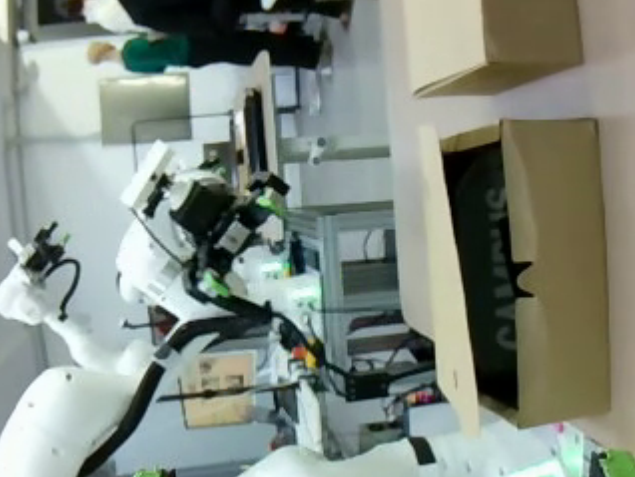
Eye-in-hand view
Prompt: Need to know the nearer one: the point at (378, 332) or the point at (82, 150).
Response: point at (378, 332)

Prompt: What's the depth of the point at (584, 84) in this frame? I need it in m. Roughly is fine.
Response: 0.6

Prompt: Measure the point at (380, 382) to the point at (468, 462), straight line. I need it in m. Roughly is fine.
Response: 1.5

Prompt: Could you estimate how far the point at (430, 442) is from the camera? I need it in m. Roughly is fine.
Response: 0.9

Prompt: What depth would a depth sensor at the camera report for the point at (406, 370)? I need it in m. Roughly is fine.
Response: 2.4

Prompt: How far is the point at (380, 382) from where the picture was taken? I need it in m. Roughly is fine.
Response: 2.4

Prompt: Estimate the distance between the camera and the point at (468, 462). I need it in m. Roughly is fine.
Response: 0.9

